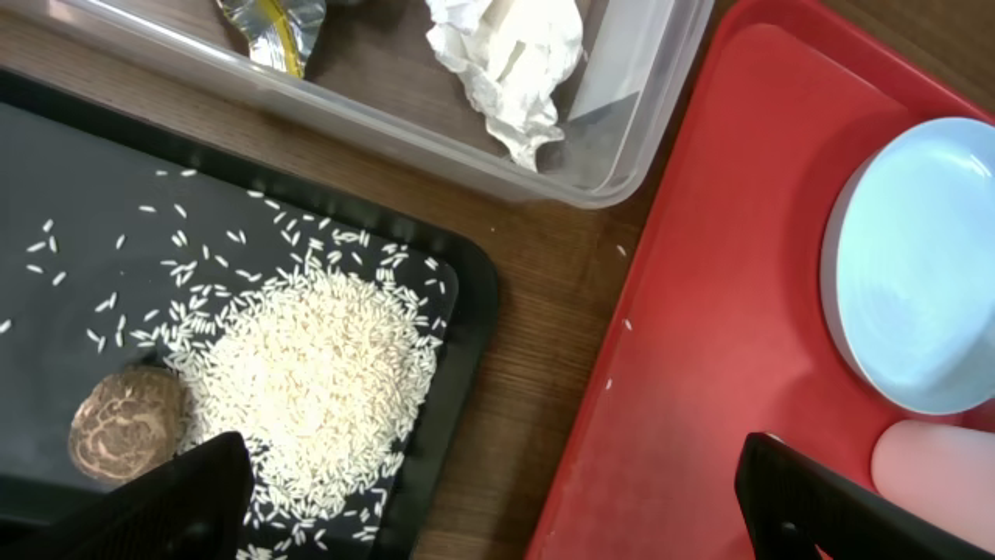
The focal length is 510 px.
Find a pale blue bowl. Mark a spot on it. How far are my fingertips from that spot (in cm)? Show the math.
Where the fingertips would meet: at (493, 459), depth ≈ 9.5 cm
Pale blue bowl: at (910, 234), depth ≈ 32.5 cm
Forward = object depth − fingertip depth = 32.5 − 9.5 = 23.0 cm
Right of the fingertips ≈ 26.9 cm
Down from the fingertips ≈ -6.4 cm
Straight-line distance = √(forward² + right² + down²) = √(23.0² + 26.9² + (-6.4)²) = 36.0 cm
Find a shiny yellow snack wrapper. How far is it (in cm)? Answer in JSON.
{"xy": [277, 24], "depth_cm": 20.7}
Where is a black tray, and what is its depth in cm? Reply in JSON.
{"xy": [39, 495], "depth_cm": 21.2}
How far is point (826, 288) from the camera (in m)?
0.308
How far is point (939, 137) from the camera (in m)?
0.315
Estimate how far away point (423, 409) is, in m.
0.251
